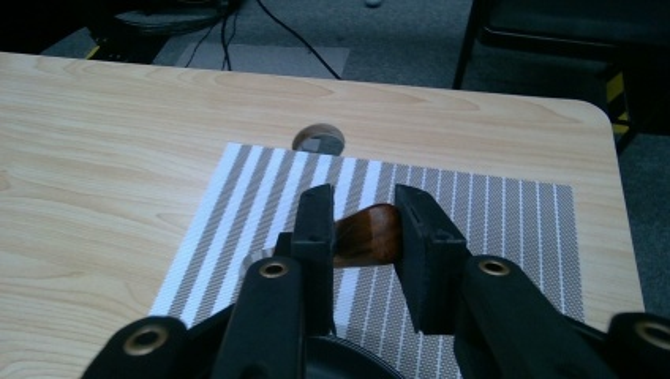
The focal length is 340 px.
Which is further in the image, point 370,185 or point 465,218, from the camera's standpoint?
point 370,185

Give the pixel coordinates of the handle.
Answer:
(367, 236)

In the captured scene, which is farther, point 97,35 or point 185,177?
point 97,35

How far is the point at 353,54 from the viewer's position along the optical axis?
4.433 ft

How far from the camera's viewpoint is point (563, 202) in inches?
10.54

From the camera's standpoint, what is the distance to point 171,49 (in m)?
1.489

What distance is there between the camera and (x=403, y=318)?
238 mm

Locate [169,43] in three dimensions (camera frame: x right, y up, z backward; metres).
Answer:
(-0.726, 0.653, -1.510)

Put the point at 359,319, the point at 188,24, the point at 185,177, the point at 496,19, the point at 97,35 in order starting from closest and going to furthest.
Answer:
the point at 359,319 < the point at 185,177 < the point at 496,19 < the point at 97,35 < the point at 188,24

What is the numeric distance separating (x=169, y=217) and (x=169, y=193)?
25 millimetres

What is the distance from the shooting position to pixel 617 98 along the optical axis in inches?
42.19

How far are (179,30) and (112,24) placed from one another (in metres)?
0.257

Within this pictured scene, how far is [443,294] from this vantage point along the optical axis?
77mm

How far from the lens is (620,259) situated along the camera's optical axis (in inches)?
9.55

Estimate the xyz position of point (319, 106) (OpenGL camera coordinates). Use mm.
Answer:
(-14, 85, -346)

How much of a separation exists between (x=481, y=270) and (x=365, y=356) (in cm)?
15.9

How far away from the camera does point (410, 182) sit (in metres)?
0.292

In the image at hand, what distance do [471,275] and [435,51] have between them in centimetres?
141.2
